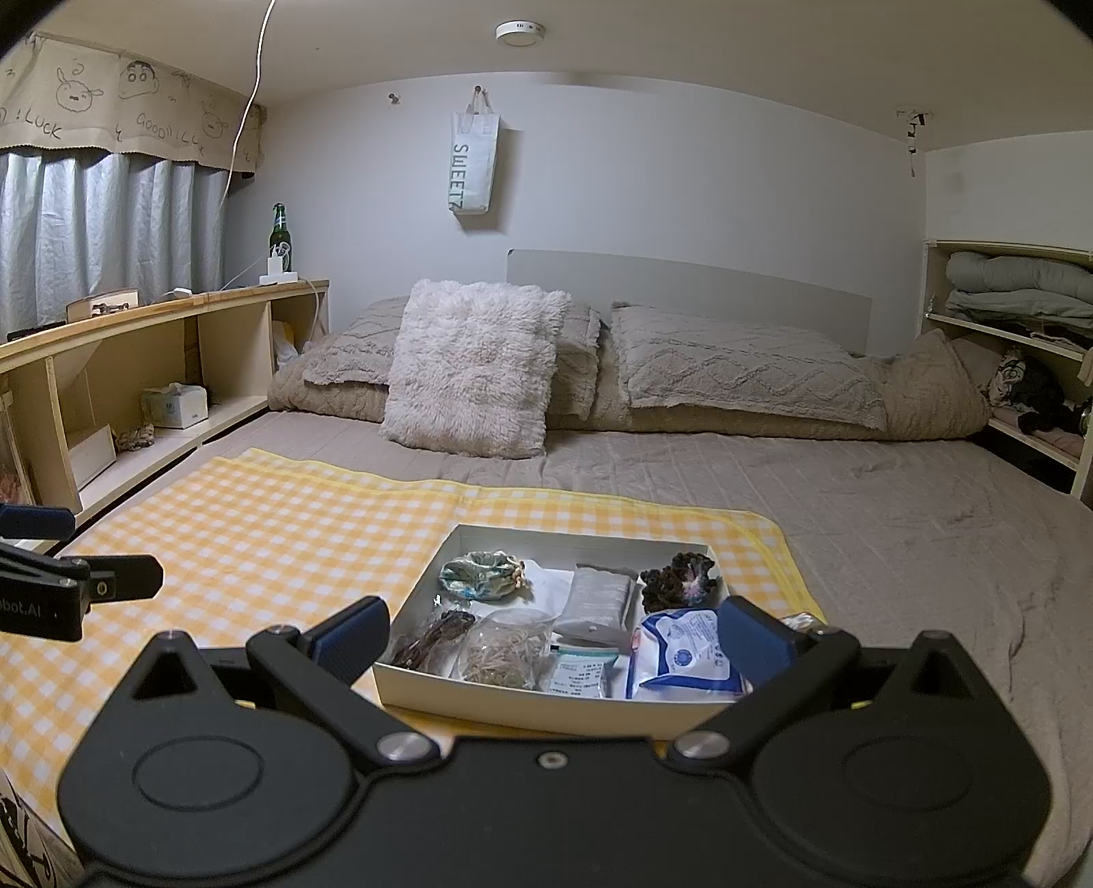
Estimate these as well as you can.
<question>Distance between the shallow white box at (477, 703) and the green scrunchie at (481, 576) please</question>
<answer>17.5 cm.</answer>
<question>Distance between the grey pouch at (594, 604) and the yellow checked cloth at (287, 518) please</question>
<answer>48.1 cm.</answer>
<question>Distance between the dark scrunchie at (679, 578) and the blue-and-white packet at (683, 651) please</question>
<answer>12.3 cm.</answer>
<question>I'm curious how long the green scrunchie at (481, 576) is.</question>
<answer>9.7 cm.</answer>
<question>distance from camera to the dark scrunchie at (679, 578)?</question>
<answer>52.8 cm.</answer>
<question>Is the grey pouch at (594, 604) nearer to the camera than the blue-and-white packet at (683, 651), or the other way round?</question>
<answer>The blue-and-white packet.</answer>
